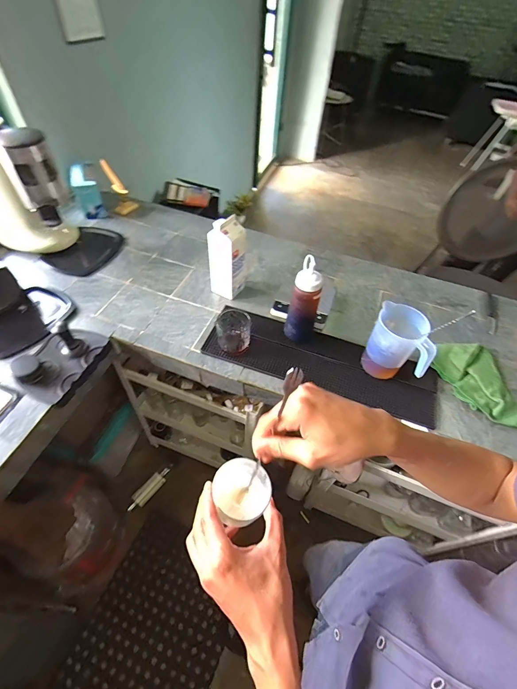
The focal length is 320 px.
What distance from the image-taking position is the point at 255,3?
190.7cm

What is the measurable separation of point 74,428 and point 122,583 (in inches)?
25.15

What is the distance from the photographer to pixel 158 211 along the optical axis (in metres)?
1.222

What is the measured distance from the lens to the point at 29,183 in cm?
84.4

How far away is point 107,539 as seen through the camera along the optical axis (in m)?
1.258

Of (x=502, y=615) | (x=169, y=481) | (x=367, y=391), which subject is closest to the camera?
(x=502, y=615)

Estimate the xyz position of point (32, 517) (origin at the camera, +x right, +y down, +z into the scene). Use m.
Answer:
(-0.510, 0.390, 0.717)

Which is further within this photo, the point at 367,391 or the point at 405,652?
the point at 367,391

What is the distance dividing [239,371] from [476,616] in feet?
1.940

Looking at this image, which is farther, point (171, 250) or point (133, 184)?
point (133, 184)

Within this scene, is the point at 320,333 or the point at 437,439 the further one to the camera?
the point at 320,333

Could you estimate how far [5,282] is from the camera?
88.0 centimetres

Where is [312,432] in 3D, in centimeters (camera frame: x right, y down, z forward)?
(5.4, 8.9, 32.2)

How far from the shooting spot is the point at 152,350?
0.827m

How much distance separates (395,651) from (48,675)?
1338 millimetres

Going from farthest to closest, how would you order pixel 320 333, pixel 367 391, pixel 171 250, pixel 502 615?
pixel 171 250
pixel 320 333
pixel 367 391
pixel 502 615

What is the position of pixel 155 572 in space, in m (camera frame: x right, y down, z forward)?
(-0.414, 0.912, 1.275)

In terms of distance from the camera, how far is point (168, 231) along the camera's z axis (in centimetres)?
115.1

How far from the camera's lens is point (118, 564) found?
1256 millimetres

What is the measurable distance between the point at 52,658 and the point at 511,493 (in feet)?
4.838

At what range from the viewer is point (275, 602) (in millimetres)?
319

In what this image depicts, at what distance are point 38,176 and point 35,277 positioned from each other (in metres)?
0.320

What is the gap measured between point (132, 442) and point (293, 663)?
4.331 ft
